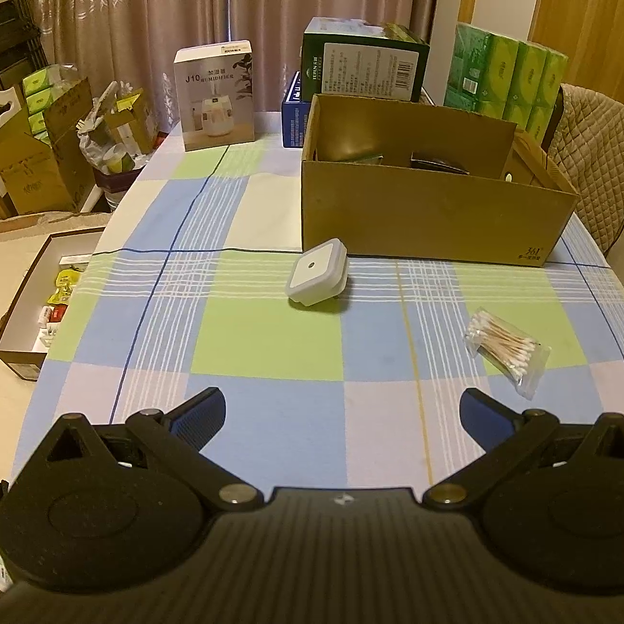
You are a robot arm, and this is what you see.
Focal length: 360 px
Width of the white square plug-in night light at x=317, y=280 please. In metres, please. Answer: Roughly 0.071 m
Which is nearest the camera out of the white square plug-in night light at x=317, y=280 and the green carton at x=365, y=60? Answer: The white square plug-in night light
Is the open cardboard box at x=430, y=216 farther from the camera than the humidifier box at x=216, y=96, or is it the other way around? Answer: The humidifier box
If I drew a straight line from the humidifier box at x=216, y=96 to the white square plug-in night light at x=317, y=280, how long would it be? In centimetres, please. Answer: Roughly 41.4 cm
